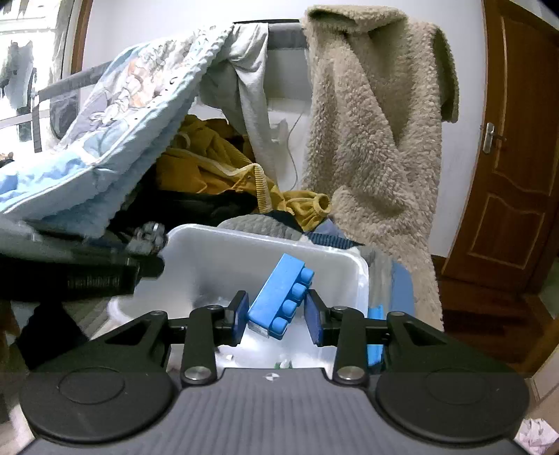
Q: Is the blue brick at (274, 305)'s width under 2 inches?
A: yes
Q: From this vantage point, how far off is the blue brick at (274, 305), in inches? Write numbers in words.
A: five inches
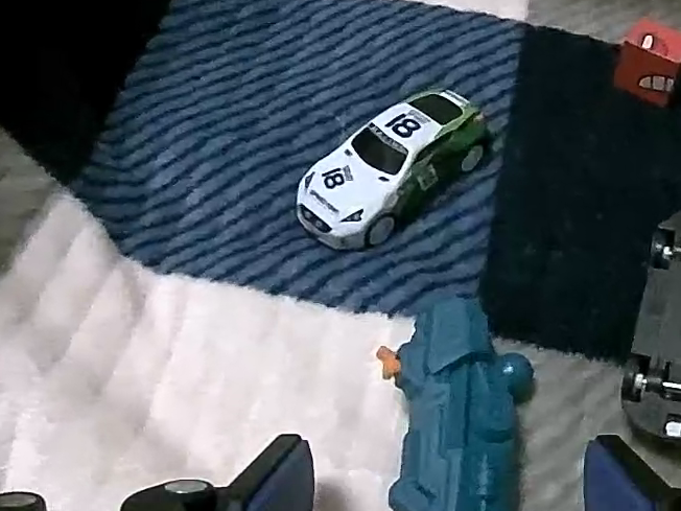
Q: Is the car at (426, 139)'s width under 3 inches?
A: yes
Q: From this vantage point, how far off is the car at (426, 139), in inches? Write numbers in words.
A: nine inches
